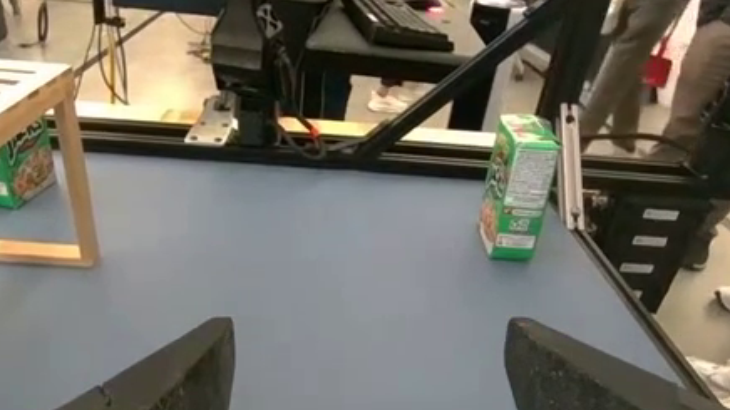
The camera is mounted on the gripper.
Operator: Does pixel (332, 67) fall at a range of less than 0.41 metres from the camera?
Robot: No
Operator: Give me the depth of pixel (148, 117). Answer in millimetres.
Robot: 724
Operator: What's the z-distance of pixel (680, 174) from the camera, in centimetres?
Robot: 75.1
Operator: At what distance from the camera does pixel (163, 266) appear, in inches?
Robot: 18.0
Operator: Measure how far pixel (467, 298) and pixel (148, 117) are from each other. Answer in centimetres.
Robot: 50.0
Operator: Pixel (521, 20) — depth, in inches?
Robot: 24.6
